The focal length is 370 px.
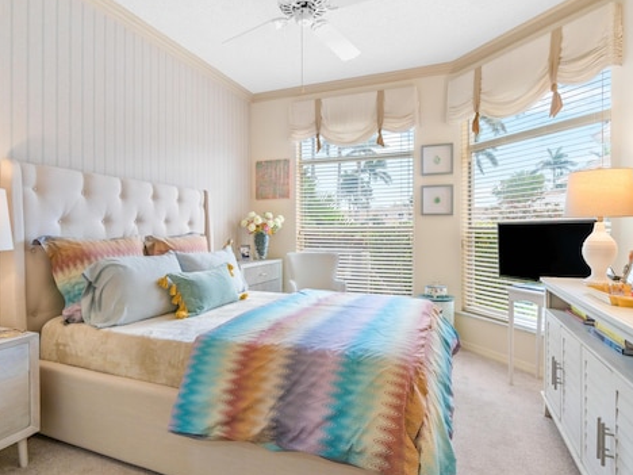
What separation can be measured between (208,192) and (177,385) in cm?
232

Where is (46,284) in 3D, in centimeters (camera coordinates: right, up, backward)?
(-161, -28, -215)

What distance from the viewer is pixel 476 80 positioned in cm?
348

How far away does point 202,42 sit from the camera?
318 cm

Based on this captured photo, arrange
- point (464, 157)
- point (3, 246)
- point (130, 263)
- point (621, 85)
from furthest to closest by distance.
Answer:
1. point (464, 157)
2. point (621, 85)
3. point (130, 263)
4. point (3, 246)

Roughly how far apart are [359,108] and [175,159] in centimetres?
204

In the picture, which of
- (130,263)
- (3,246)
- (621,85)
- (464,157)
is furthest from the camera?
(464,157)

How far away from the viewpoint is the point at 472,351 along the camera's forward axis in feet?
12.2

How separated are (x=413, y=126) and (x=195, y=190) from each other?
2318 millimetres

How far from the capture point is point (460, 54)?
357 cm

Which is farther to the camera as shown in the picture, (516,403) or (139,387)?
(516,403)

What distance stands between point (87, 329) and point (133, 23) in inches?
92.0

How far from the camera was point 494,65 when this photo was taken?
3320mm

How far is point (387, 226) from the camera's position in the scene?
419 cm

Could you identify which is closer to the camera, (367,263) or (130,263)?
(130,263)

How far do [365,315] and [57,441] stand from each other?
1840 mm

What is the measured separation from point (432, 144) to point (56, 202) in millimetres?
3350

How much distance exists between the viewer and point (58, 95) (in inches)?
91.3

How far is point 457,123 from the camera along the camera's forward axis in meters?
3.76

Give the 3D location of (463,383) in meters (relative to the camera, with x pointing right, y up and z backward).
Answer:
(1.12, -1.12, -2.97)

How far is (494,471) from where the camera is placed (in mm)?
1916

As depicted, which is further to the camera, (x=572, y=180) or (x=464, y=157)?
(x=464, y=157)

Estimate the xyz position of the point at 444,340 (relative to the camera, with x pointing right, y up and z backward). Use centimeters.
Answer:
(71, -57, -213)
